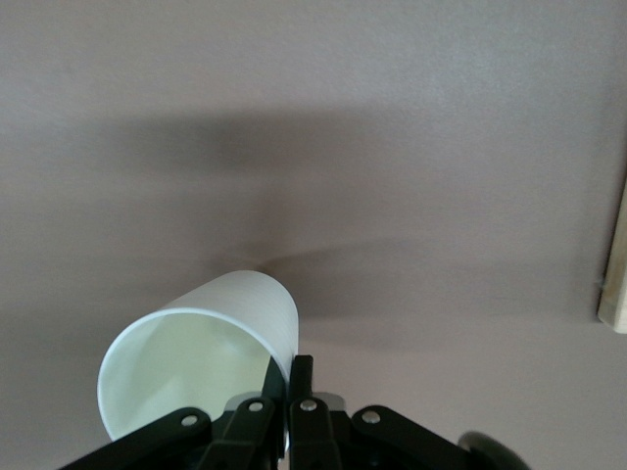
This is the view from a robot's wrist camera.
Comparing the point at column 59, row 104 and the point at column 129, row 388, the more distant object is the point at column 59, row 104.
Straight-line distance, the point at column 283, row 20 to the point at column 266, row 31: 0.4 inches.
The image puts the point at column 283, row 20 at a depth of 7.3 inches.
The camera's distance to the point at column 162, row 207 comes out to 8.6 inches.
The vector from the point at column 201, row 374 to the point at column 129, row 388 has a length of 1.8 inches.
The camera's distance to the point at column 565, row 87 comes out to 7.4 inches.
